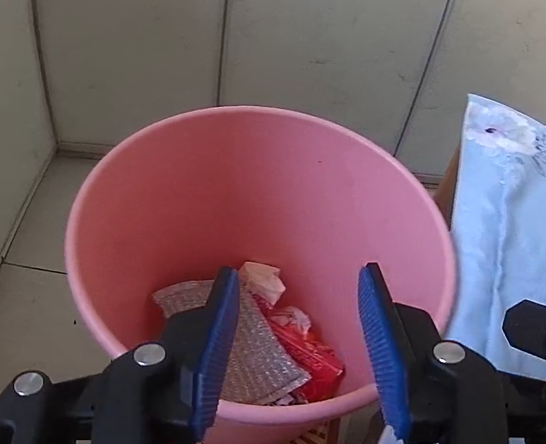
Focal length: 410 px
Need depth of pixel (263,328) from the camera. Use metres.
0.347

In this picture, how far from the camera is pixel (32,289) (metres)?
0.672

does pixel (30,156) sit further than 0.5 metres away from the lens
Yes.

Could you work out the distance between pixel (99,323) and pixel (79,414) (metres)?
0.110

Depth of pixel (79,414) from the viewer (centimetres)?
7.1

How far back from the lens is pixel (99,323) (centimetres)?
17.3

